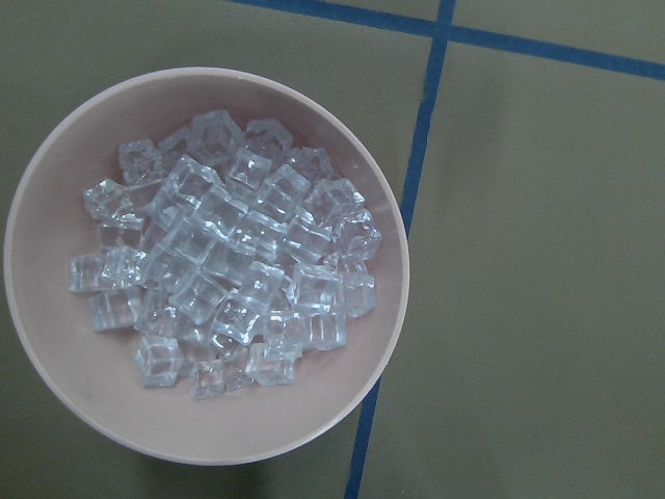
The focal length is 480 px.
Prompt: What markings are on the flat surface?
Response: Blue lines cross the surface, meeting near the top of the picture.

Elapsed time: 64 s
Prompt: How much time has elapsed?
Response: 64 seconds

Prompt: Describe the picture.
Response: A pale pink bowl filled with clear, ice-like cubes sits on a dull greyish-brown surface marked with blue lines.

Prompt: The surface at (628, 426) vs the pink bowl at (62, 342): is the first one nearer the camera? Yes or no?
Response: no

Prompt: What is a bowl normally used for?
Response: Holding food or small items

